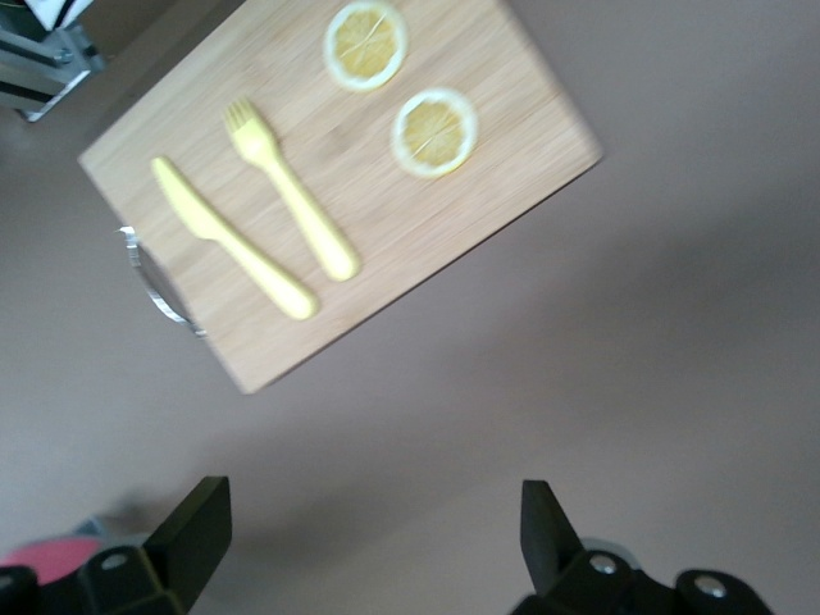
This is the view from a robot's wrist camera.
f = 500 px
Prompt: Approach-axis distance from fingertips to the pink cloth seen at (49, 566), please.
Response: 20.2 cm.

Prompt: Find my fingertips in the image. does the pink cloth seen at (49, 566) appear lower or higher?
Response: Lower.

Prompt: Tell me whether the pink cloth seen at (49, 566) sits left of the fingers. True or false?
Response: True.

